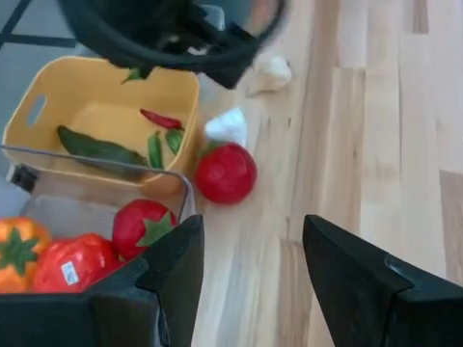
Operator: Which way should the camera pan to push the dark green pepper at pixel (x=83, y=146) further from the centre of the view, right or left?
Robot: Right.
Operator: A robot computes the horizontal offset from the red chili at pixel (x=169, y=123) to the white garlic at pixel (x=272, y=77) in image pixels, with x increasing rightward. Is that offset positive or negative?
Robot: Positive.
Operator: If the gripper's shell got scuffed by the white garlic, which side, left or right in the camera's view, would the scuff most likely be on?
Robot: Right.
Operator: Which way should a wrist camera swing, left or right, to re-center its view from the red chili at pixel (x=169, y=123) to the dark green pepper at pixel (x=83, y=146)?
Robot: Left.
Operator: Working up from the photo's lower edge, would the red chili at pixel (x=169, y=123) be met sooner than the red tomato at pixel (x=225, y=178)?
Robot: No.
